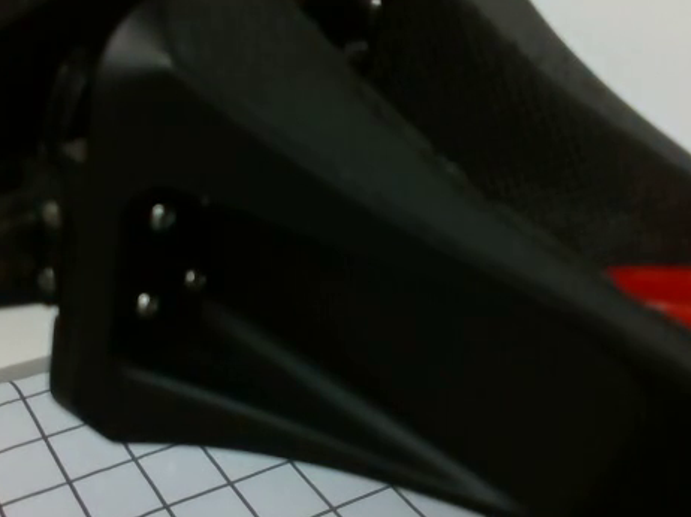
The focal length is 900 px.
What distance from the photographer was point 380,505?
0.498 meters

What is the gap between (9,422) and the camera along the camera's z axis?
0.548 metres

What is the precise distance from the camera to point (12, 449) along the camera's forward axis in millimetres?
524

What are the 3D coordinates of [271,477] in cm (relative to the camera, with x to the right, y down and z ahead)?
(-4.2, 12.6, 51.3)

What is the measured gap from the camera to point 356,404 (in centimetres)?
8.4

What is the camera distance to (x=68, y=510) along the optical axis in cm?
48.1

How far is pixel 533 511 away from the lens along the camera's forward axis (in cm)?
8.2

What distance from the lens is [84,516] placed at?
47.7cm

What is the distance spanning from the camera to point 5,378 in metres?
0.590

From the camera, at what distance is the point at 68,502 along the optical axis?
0.486 metres

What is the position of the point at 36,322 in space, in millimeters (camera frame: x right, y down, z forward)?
(-225, 46, 647)

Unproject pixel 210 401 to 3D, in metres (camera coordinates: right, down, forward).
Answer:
(-0.014, 0.015, 0.093)
